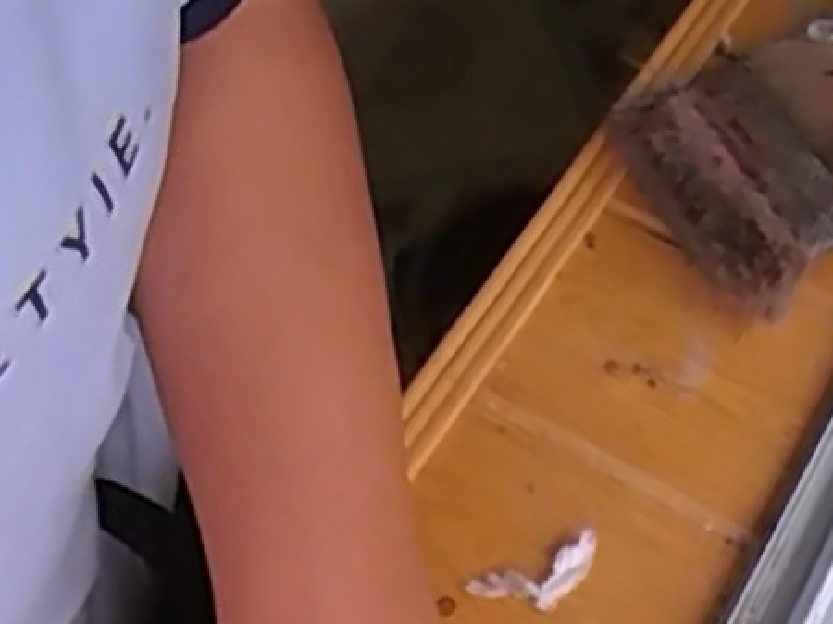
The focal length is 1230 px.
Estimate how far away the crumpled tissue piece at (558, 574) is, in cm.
37.6
